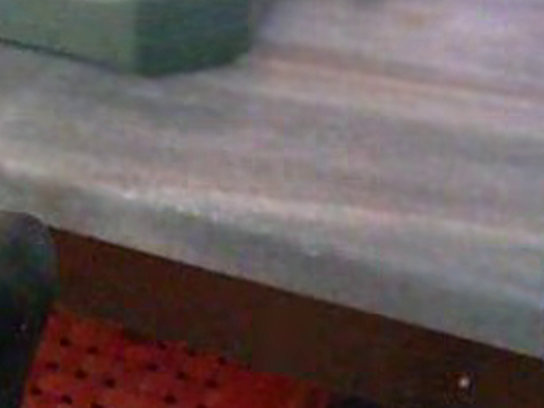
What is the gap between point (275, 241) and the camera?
0.559 feet

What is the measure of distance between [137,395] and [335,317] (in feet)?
0.893

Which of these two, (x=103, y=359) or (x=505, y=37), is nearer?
(x=505, y=37)

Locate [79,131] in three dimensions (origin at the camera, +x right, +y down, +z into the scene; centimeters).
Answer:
(-4.4, -1.7, 18.6)

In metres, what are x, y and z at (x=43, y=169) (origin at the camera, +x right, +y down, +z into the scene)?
(-0.050, -0.008, 0.177)

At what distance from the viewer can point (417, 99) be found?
211 millimetres

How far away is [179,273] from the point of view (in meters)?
0.185

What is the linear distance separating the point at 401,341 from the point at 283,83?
0.240 feet

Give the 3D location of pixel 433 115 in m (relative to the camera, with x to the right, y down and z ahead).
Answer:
(0.041, -0.022, 0.206)

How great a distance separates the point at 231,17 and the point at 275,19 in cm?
3.3

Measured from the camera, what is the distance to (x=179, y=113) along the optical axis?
0.196 metres

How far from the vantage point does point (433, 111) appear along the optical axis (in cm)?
20.7

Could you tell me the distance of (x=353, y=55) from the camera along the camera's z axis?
0.224 metres

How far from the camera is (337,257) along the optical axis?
16.8 centimetres

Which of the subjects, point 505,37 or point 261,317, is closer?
point 261,317

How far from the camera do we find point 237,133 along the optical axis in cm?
19.2

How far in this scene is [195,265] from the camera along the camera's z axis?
180 mm

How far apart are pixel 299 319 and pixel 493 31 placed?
0.375ft

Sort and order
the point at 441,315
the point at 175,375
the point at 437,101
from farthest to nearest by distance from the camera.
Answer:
the point at 175,375 > the point at 437,101 > the point at 441,315

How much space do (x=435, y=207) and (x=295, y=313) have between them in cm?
3.9

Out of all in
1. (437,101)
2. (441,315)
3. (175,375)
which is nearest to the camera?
(441,315)

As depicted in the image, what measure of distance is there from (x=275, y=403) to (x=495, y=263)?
298mm
